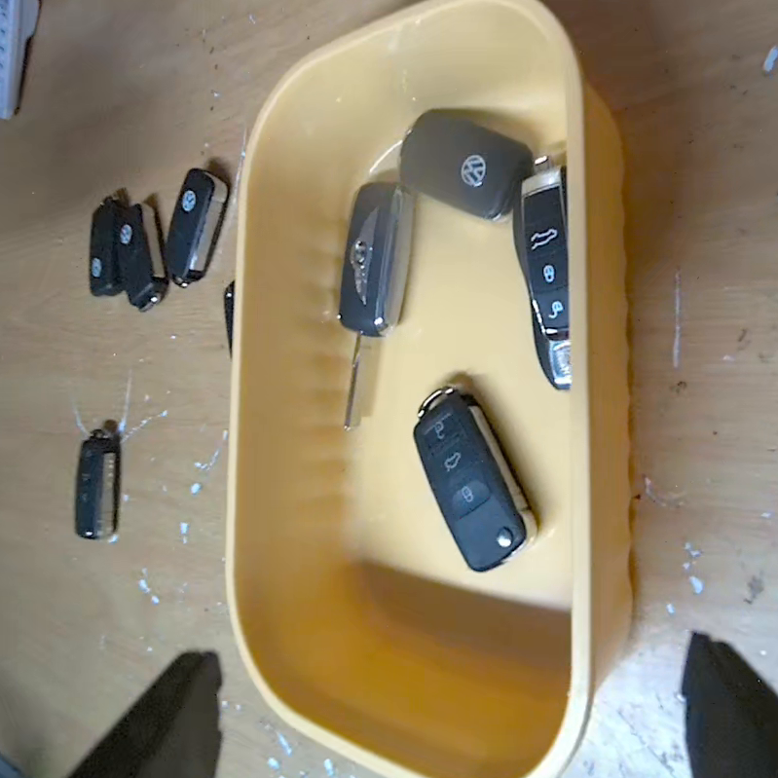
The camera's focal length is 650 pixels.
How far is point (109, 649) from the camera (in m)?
0.449
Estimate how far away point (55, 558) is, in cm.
50.9
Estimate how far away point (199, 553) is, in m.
0.398
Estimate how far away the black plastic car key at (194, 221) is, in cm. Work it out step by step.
Real span ≈ 7.0 cm
Endpoints: (175, 284), (209, 173)
Apparent span = sqrt((209 - 175)^2 + (284 - 173)^2) = 116 px
Distance = focal length * real span / apparent span = 650 * 7.0 / 116 = 39.2 cm
